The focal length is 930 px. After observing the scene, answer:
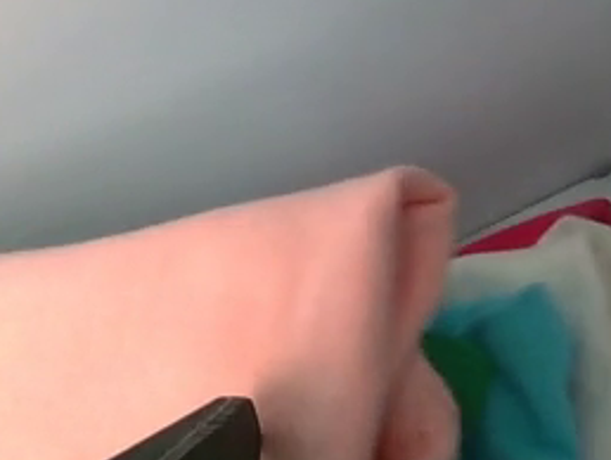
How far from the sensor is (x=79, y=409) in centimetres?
18.3

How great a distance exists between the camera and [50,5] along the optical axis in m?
0.216

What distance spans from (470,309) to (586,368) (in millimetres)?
29

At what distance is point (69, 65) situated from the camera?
0.232 metres

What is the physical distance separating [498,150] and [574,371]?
10.4 cm

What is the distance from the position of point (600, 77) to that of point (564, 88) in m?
0.011

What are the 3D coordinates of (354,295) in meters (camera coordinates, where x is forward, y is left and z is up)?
(0.155, -0.008, -0.011)

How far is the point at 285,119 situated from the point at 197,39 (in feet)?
0.125

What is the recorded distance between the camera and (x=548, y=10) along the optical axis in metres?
0.236

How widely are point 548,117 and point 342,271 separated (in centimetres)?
14.1

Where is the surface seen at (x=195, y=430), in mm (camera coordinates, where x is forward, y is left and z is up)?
(131, 15, -28)

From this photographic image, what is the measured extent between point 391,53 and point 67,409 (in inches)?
4.68

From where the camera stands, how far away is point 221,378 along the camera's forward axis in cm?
16.5

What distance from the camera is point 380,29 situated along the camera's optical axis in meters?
0.234

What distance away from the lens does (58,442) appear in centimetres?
18.3

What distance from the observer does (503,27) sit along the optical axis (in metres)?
0.239

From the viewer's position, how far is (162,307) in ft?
0.586

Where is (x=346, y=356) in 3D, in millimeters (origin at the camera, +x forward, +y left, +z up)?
(153, -7, -21)
